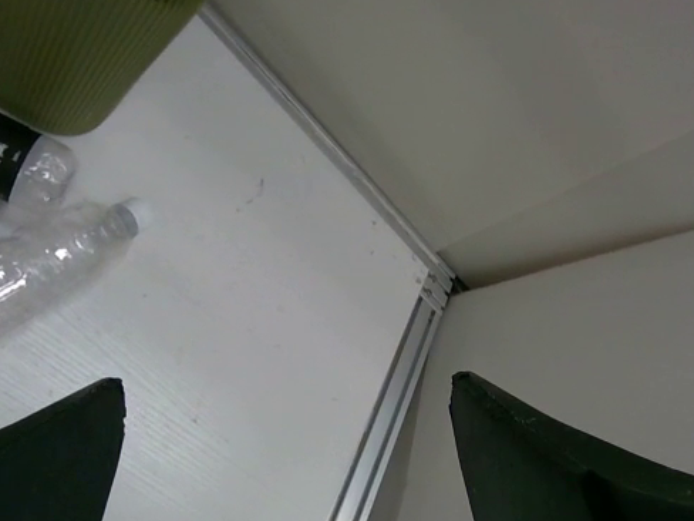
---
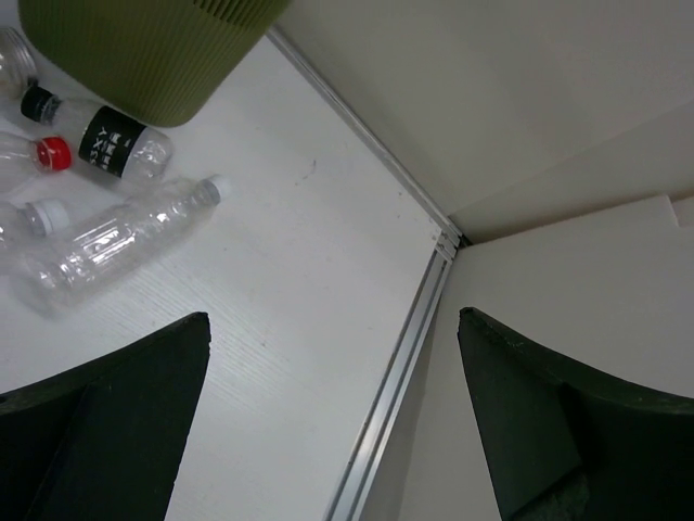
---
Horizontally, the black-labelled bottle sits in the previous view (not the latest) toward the left.
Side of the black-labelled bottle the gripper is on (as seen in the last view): right
